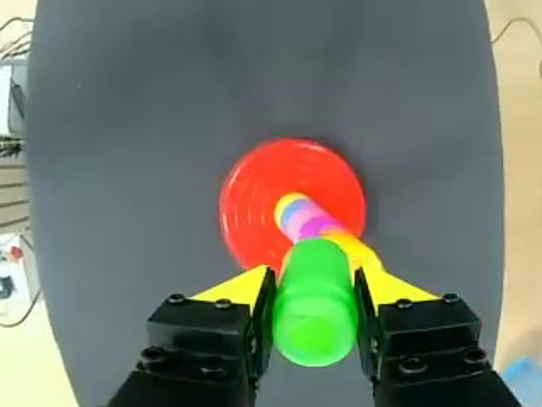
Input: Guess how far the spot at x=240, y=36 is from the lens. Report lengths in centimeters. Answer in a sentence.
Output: Measured from the camera, the spot at x=240, y=36 is 40.4 cm away.
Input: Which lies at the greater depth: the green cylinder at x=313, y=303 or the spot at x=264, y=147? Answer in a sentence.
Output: Of the green cylinder at x=313, y=303 and the spot at x=264, y=147, the more distant from the viewpoint is the spot at x=264, y=147.
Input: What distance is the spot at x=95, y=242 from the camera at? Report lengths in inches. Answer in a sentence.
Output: From where the picture was taken, the spot at x=95, y=242 is about 16.7 in away.
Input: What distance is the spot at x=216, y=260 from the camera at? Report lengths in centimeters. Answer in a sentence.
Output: The z-distance from the camera to the spot at x=216, y=260 is 43.3 cm.
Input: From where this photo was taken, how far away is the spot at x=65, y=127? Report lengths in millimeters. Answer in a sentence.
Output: The spot at x=65, y=127 lies at roughly 406 mm from the camera.
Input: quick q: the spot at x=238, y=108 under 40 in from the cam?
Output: Yes
